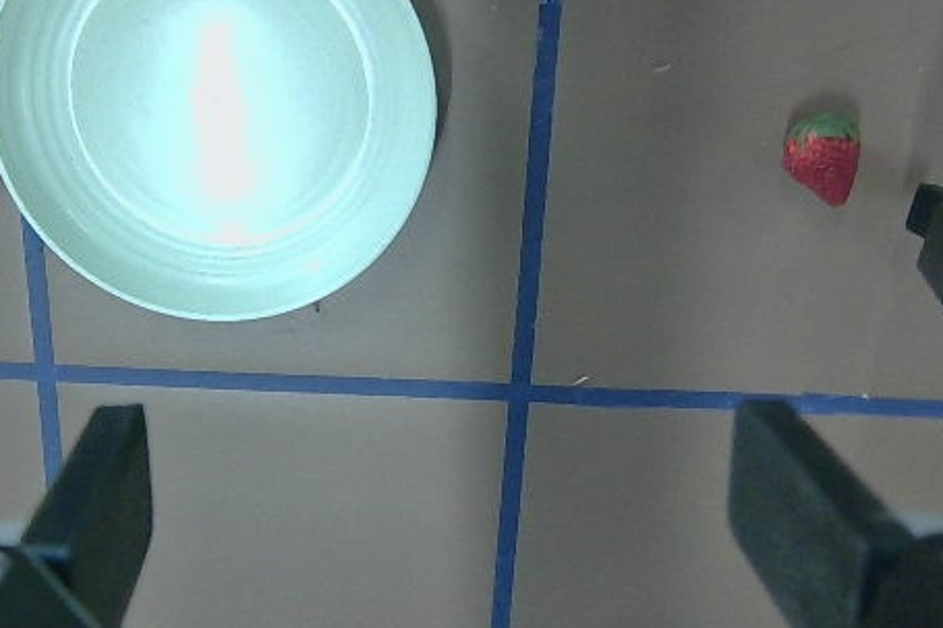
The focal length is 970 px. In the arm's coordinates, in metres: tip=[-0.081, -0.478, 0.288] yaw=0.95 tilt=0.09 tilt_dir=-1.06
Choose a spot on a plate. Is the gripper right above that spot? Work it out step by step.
Plate: pixel (212, 79)
Where the gripper would land: (432, 100)
Offset right in the image: about -0.098 m
Offset up in the image: about 0.007 m
Image right, in the arm's axes = (cos(yaw), sin(yaw)) = (cos(0.95), sin(0.95)) = (0.582, 0.813)
Image up, in the arm's axes = (-sin(yaw), cos(yaw)) = (-0.813, 0.582)
Move = offset right * image right + offset up * image up = -0.098 * (0.582, 0.813) + 0.007 * (-0.813, 0.582) = (-0.063, -0.076) m
Target = tip + move = (-0.081, -0.478) + (-0.063, -0.076) = (-0.144, -0.554) m
Length of the move = sqrt((-0.063)^2 + (-0.076)^2) = 0.099 m
Lined up (within 0.02 m)? 0.099 >= 0.02, so no
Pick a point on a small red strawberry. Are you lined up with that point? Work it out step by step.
Small red strawberry: pixel (819, 141)
Where the gripper would land: (432, 100)
Offset right in the image: about 0.164 m
Offset up in the image: about -0.018 m
Image right, in the arm's axes = (cos(yaw), sin(yaw)) = (cos(0.95), sin(0.95)) = (0.582, 0.813)
Image up, in the arm's axes = (-sin(yaw), cos(yaw)) = (-0.813, 0.582)
Move = offset right * image right + offset up * image up = 0.164 * (0.582, 0.813) + (-0.018) * (-0.813, 0.582) = (0.110, 0.123) m
Target = tip + move = (-0.081, -0.478) + (0.110, 0.123) = (0.029, -0.355) m
Length of the move = sqrt(0.110^2 + 0.123^2) = 0.165 m
Lined up (within 0.02 m)? 0.165 >= 0.02, so no
